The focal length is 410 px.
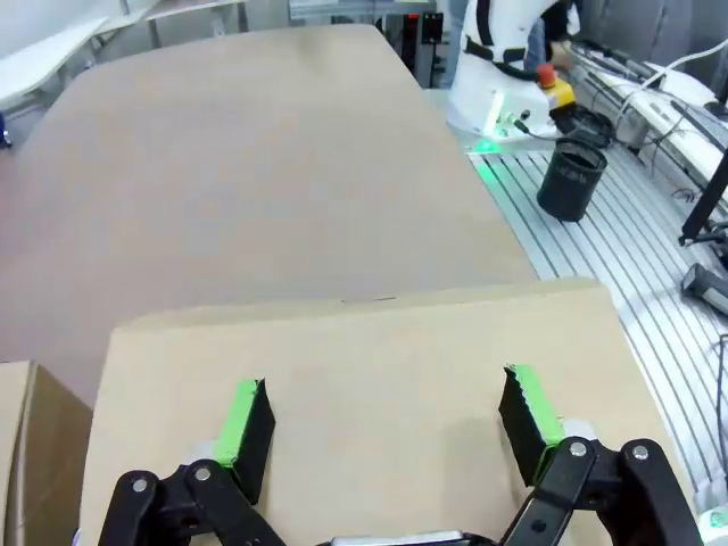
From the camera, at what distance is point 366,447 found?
14.2 centimetres

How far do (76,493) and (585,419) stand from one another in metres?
0.258

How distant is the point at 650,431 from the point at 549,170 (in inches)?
19.26

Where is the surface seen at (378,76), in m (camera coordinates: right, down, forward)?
(0.020, -0.280, 0.525)

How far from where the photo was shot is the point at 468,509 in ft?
0.407

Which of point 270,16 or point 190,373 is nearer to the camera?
point 190,373

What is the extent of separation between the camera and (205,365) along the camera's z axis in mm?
167

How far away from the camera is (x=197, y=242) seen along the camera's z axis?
0.317m

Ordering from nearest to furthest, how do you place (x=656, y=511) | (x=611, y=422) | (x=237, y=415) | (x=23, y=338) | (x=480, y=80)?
(x=656, y=511) < (x=237, y=415) < (x=611, y=422) < (x=23, y=338) < (x=480, y=80)

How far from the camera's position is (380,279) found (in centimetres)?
30.3

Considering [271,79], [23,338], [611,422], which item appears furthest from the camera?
[271,79]

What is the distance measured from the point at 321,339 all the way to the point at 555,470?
0.116 meters

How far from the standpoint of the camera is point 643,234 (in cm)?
55.2

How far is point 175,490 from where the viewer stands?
8.8 cm

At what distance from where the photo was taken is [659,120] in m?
0.612

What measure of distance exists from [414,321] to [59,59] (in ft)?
3.459

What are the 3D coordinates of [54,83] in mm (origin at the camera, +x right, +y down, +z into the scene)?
(-870, -549, 827)

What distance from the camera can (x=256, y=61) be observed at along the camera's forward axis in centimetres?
55.4

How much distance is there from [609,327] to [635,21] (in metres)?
3.095

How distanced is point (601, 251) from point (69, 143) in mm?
744

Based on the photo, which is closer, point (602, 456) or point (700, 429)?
point (602, 456)

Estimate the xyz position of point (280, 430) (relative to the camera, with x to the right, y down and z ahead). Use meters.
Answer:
(-0.031, 0.057, 0.147)

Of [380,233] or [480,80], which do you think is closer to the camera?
[380,233]
